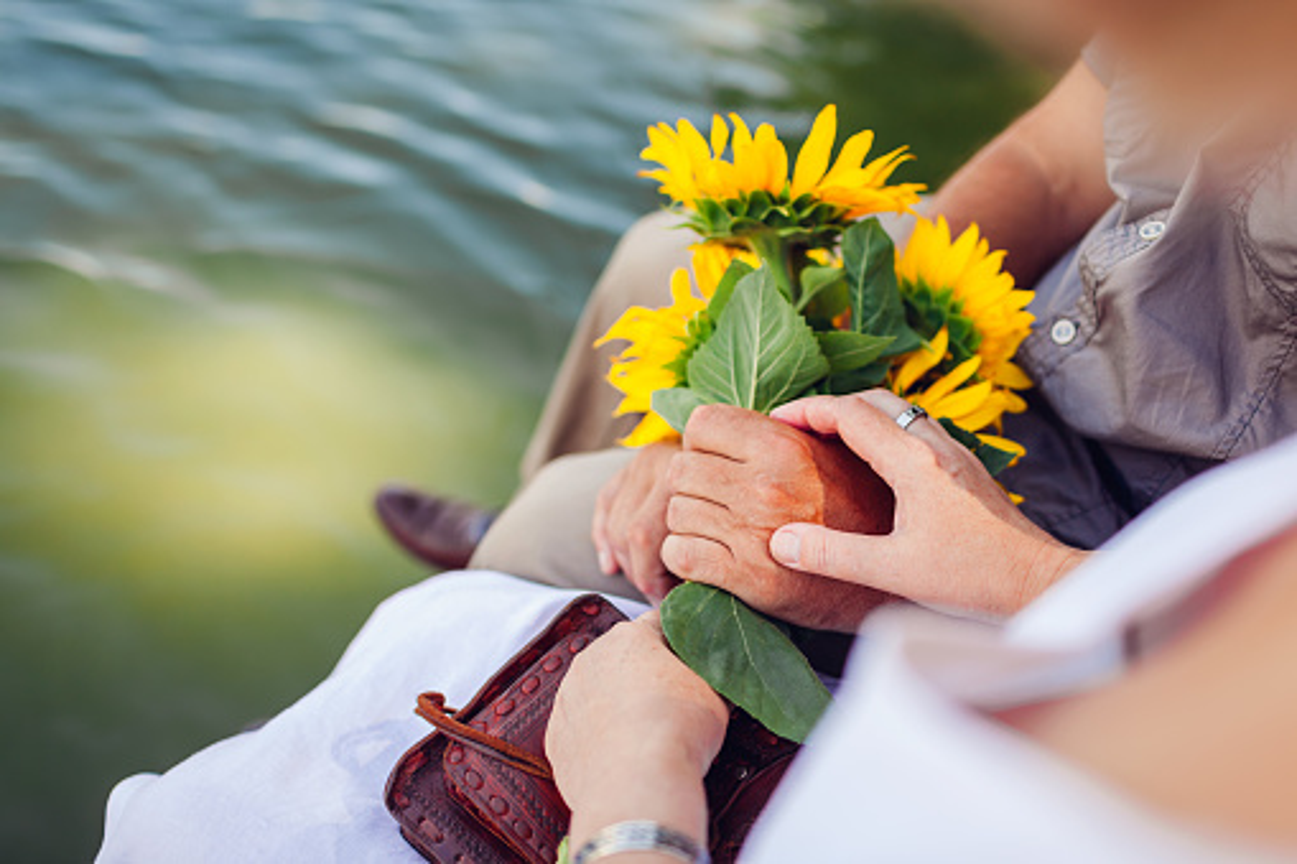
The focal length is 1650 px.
- object length the yellow sunflower at (770, 164): 16.3cm
- viewer distance to the yellow sunflower at (770, 164): 95.5cm
- camera depth of the sunflower bouquet: 93.1cm
- the sunflower bouquet span across: 23.8cm
